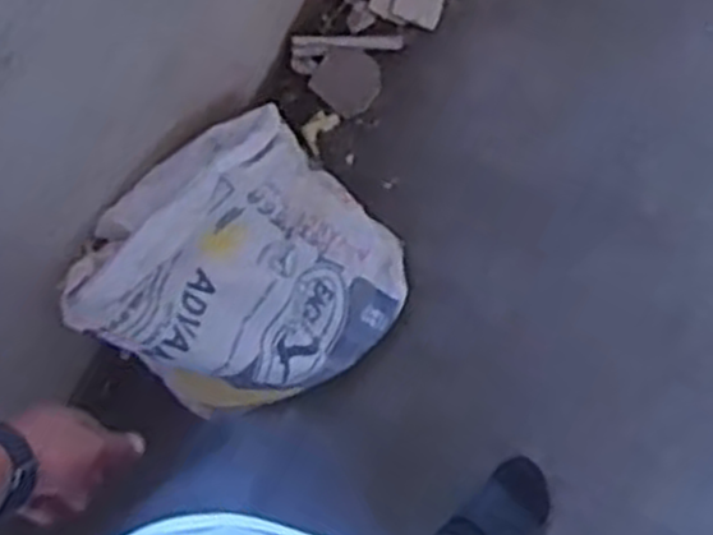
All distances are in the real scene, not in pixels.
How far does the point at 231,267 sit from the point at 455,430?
43.2 cm

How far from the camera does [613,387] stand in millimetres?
1483

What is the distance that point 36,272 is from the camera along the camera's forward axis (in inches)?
46.59

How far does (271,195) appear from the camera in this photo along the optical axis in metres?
1.37

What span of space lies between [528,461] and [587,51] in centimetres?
62.3

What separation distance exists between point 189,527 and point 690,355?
0.95 meters

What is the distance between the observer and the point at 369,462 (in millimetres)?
1526

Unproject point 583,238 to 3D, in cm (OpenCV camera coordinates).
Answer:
(34.2, -4.5, 152.1)

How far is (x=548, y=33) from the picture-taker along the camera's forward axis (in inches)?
61.04

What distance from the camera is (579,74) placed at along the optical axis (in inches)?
60.63

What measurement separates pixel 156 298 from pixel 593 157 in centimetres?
69.3

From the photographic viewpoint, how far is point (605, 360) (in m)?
1.49

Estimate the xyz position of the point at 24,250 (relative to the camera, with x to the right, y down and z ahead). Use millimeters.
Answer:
(-362, -20, 1131)

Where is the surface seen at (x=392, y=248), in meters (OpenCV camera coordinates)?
(0.054, -0.029, 1.485)

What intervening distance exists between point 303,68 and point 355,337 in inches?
16.56

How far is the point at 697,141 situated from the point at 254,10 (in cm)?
68.4

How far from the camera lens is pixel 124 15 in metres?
1.05

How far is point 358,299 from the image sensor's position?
144.6 cm
